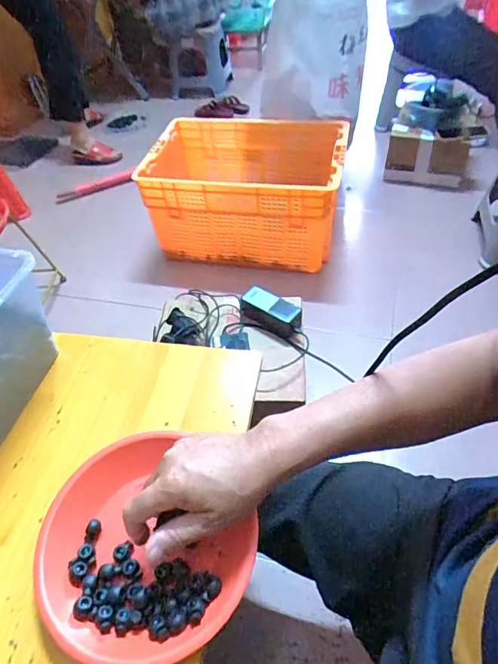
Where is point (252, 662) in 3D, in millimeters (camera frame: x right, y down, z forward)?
(6, 554, 724)

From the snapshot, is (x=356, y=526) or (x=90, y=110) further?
(x=90, y=110)

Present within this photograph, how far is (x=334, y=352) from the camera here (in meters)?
1.226

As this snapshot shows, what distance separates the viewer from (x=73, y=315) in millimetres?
1420

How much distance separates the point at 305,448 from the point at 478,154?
178.2 cm

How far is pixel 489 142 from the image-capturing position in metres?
1.802

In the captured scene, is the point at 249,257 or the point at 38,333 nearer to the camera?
the point at 38,333

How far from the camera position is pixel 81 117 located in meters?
2.146

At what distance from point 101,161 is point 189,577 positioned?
6.618ft

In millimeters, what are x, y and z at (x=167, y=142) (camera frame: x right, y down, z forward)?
(-278, -645, 1470)

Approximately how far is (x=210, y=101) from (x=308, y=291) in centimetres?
152.2

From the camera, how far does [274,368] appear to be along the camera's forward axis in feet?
2.663

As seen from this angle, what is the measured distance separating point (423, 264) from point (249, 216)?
29.70 inches

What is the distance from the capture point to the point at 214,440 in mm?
379

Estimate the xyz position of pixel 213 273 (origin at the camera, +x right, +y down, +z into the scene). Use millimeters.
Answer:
(-118, -196, 1450)

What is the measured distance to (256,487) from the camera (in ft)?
1.158

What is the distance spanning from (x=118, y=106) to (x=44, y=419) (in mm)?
2134

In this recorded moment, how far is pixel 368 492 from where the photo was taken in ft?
1.692

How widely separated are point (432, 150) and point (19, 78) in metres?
1.881

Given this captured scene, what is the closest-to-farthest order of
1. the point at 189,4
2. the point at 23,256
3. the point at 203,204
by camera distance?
the point at 23,256 → the point at 203,204 → the point at 189,4

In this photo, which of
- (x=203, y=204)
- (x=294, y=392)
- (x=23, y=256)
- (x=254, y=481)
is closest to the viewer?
(x=254, y=481)

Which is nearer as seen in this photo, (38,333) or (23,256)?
(23,256)

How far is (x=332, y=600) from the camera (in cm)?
50.0
